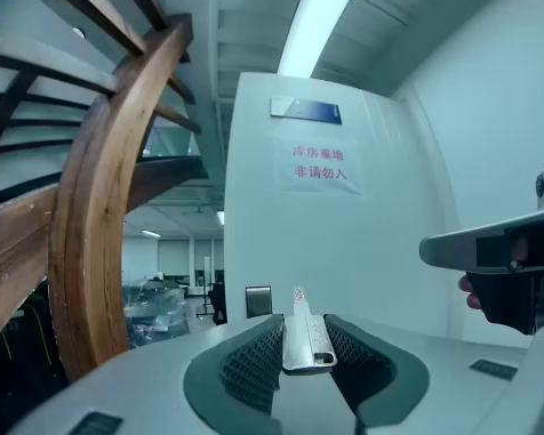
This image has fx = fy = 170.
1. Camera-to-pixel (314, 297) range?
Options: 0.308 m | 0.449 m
0.449 m
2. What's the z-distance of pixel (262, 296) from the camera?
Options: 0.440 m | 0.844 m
0.440 m
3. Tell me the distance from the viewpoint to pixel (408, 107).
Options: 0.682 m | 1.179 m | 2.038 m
0.682 m
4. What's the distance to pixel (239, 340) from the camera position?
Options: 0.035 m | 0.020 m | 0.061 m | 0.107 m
0.061 m
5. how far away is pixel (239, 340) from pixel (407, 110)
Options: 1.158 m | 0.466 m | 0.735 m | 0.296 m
1.158 m
